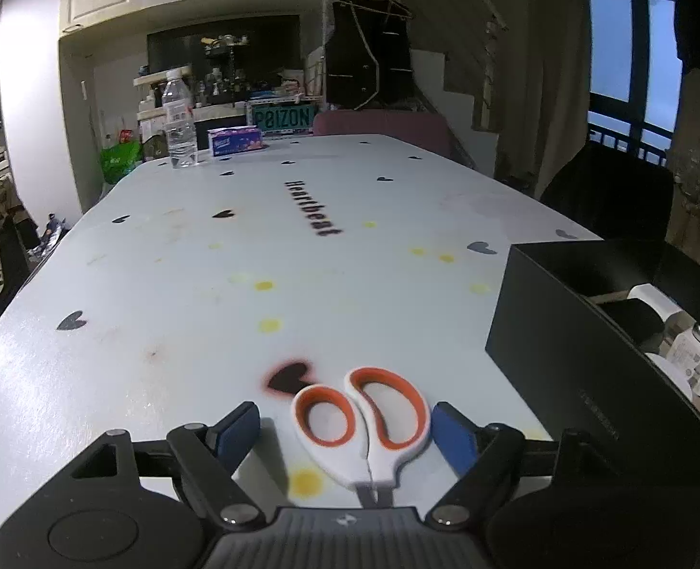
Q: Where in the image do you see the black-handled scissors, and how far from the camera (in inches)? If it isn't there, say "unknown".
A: unknown
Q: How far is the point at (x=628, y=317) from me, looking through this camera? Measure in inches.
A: 7.2in.
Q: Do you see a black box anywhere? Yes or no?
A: Yes.
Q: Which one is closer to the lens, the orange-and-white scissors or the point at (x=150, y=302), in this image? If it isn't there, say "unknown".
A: The orange-and-white scissors.
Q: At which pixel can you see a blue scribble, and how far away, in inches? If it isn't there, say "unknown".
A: unknown
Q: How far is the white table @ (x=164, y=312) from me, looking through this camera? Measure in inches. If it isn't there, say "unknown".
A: 9.1in.
